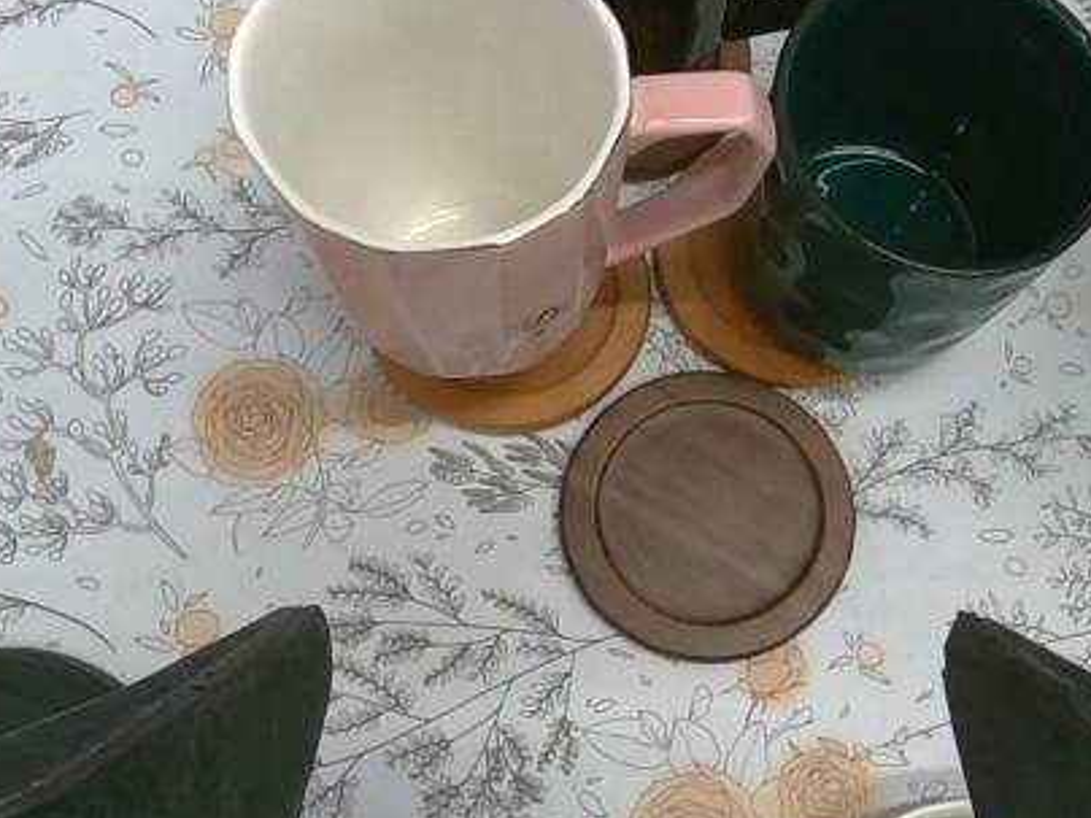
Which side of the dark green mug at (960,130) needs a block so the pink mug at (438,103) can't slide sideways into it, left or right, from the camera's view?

Left.

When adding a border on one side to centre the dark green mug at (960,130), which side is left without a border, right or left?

Left.

